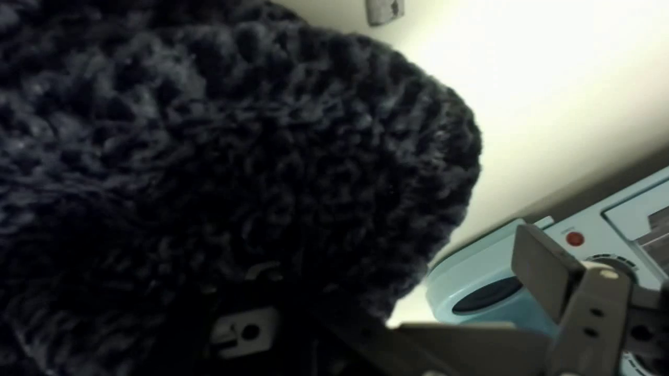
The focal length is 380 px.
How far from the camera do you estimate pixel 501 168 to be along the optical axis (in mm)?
291

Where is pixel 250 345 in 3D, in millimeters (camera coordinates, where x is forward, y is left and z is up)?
(111, 25, -45)

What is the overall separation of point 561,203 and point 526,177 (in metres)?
0.078

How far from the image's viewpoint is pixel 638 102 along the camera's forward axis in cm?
27.0

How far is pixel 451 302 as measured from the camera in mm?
360

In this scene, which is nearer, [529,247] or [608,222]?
[529,247]

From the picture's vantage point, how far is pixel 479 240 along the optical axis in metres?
0.364

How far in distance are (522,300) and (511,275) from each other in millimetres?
69

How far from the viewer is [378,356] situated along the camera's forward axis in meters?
0.077

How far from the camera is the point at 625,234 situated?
303 millimetres

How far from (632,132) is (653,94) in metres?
0.038

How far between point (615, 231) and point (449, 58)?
0.739 ft

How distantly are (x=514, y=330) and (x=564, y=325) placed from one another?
0.011 meters

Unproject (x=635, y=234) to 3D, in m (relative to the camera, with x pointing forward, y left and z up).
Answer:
(0.300, -0.234, -0.036)

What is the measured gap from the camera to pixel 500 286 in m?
0.382

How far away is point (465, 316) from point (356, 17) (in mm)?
362

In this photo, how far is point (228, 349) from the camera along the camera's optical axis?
108mm

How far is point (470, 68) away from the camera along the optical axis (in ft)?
0.678

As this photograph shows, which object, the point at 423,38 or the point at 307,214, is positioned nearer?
the point at 307,214

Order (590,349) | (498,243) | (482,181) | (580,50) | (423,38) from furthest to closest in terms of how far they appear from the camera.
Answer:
(498,243), (482,181), (580,50), (423,38), (590,349)

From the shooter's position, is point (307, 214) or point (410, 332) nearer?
point (410, 332)

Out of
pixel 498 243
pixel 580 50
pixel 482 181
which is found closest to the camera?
pixel 580 50

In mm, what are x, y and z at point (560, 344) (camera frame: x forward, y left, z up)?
(79, -46, -32)
